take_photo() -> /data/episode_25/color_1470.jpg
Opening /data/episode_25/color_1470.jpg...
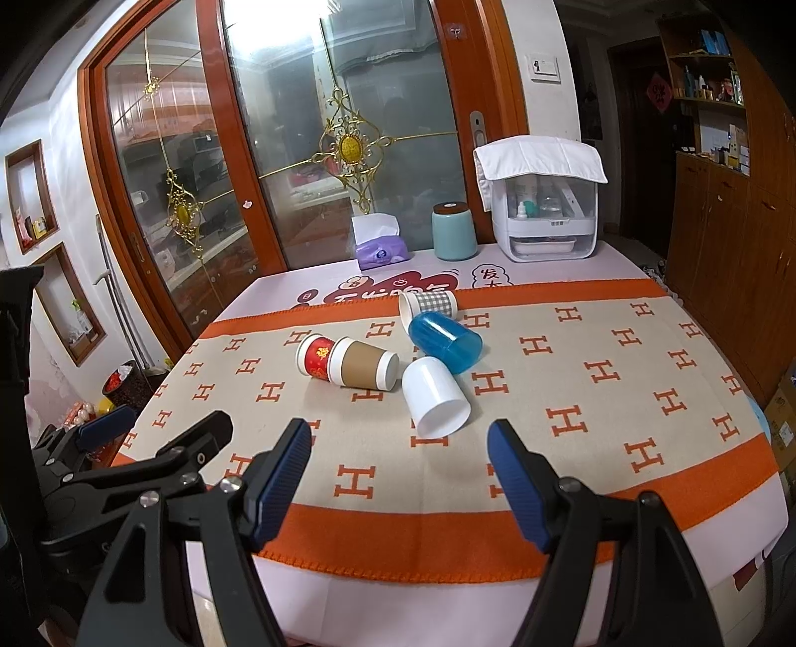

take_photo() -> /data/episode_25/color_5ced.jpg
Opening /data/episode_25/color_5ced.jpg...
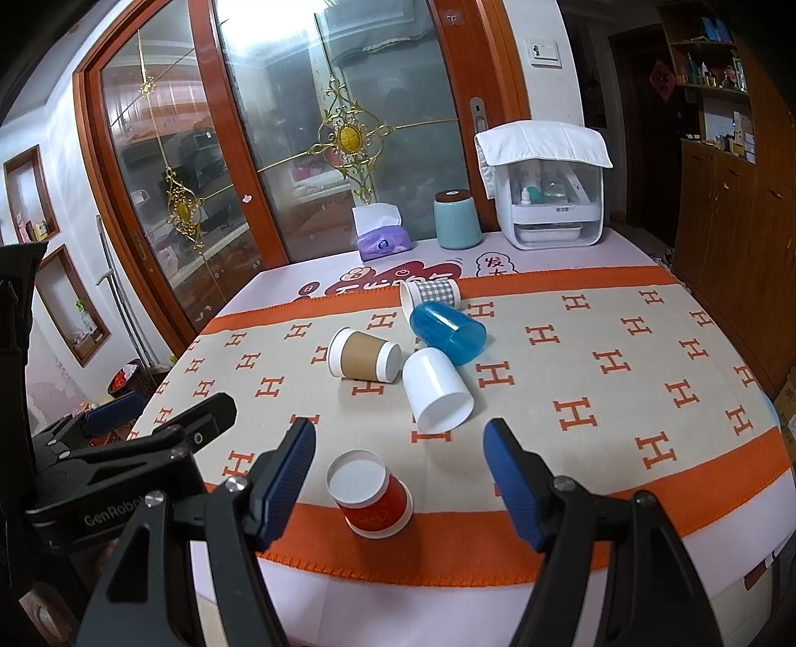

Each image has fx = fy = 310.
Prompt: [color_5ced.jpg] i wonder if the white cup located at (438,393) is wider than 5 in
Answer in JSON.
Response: {"result": false}

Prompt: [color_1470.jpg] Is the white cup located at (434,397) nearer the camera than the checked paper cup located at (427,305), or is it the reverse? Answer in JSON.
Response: {"result": "white cup"}

